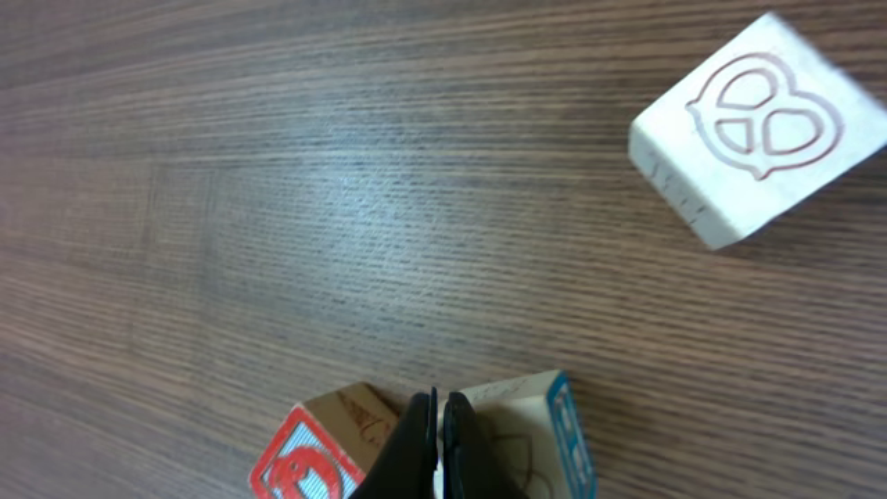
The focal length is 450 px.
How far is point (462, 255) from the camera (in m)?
0.133
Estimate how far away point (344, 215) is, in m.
0.151
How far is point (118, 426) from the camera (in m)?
0.190
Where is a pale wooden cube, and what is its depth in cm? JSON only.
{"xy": [765, 124], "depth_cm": 7.9}
